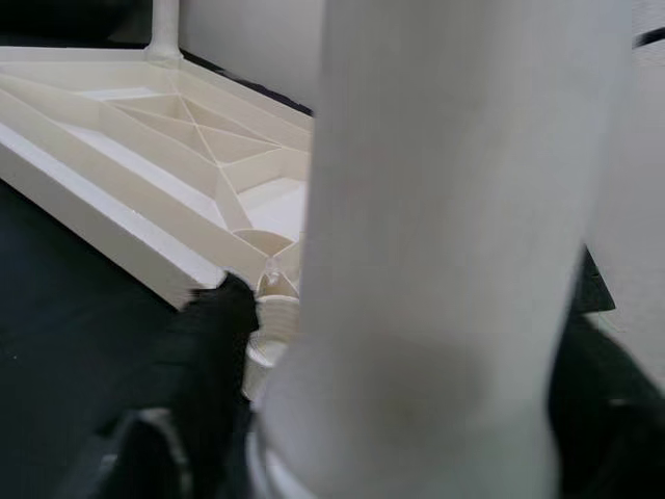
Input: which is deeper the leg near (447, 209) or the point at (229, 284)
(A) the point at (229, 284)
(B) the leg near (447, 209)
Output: (A) the point at (229, 284)
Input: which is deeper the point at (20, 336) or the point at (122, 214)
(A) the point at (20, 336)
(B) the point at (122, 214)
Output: (B) the point at (122, 214)
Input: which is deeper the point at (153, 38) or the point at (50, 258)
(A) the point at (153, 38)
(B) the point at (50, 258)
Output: (A) the point at (153, 38)
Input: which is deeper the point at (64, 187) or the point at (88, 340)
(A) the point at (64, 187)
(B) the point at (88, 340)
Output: (A) the point at (64, 187)
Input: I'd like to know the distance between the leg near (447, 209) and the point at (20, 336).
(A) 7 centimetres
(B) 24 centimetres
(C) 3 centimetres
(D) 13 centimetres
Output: (B) 24 centimetres
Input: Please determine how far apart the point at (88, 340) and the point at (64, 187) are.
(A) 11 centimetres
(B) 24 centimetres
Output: (A) 11 centimetres
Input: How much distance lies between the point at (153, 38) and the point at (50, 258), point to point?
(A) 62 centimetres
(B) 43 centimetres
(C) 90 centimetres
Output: (B) 43 centimetres
